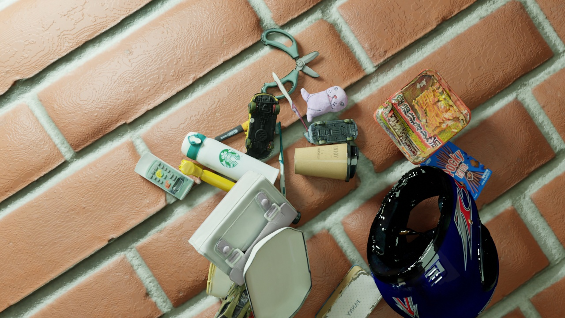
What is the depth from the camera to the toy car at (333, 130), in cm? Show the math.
Edges: (304, 134), (357, 129)
True size parallel to the image plane ≈ 12.7 cm
Apparent size = √((357 − 304)² + (134 − 129)²) = 53 px
Focal length ≈ 410 px
Distance = focal length × true size ÷ apparent size = 410 × 12.7 ÷ 53 = 98.2 cm
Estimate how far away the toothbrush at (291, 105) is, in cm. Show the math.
Edges: (272, 72), (307, 131)
True size parallel to the image plane ≈ 16.3 cm
Apparent size = √((307 − 272)² + (131 − 72)²) = 69 px
Distance = focal length × true size ÷ apparent size = 410 × 16.3 ÷ 69 = 96.9 cm
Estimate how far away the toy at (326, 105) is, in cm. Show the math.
Edges: (302, 97), (347, 97)
True size parallel to the image plane ≈ 10.7 cm
Apparent size = 347 − 302 = 45 px
Distance = focal length × true size ÷ apparent size = 410 × 10.7 ÷ 45 = 97.5 cm
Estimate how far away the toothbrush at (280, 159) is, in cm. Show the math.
Edges: (277, 122), (284, 195)
True size parallel to the image plane ≈ 17.5 cm
Apparent size = √((284 − 277)² + (195 − 122)²) = 73 px
Distance = focal length × true size ÷ apparent size = 410 × 17.5 ÷ 73 = 98.3 cm
